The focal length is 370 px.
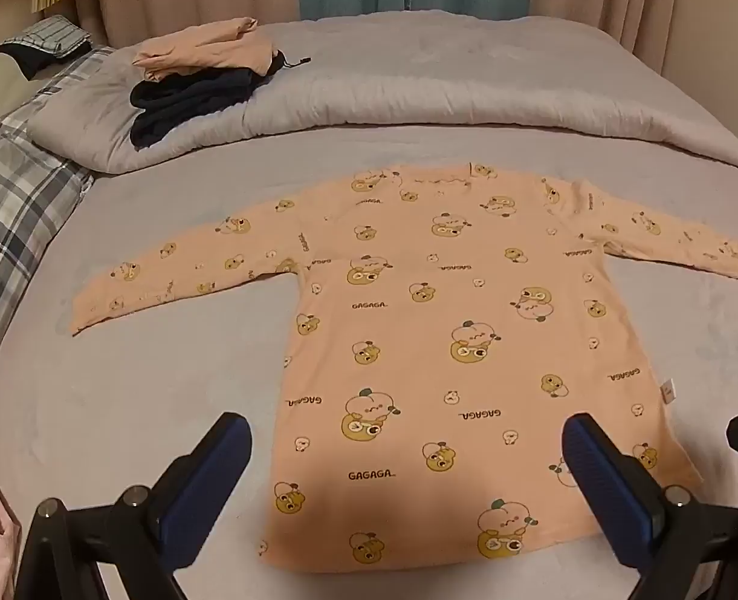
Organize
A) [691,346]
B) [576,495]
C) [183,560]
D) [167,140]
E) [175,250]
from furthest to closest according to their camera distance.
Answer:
[167,140] > [175,250] > [691,346] > [576,495] > [183,560]

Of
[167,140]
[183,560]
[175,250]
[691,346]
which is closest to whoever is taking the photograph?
[183,560]

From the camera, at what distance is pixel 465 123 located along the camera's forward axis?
577 mm

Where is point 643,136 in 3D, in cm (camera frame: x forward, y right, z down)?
(57.4, 54.5, -34.8)

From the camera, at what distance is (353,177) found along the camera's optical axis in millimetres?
488

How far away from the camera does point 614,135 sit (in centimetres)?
57.6

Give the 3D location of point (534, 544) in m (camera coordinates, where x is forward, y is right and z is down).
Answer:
(0.218, 0.118, 0.180)

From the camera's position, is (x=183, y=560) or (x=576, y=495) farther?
(x=576, y=495)

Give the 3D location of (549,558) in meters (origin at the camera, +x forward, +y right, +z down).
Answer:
(0.211, 0.130, 0.193)

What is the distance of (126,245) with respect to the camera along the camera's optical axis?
0.443 meters

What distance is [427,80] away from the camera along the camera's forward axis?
552 millimetres

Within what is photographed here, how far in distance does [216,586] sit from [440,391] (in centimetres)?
25.0

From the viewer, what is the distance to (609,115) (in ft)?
1.795

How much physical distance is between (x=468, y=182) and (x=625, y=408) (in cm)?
33.0

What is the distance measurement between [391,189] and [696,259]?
0.439 meters

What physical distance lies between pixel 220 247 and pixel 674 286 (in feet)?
1.836

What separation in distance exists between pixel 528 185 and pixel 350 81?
334mm

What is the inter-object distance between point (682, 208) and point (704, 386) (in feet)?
1.118

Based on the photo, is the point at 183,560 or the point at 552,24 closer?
the point at 183,560

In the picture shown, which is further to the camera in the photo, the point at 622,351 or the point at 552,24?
the point at 552,24

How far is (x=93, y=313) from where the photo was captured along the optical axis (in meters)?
0.379

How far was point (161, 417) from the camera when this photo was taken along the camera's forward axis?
306 mm

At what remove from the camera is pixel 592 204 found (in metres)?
0.449
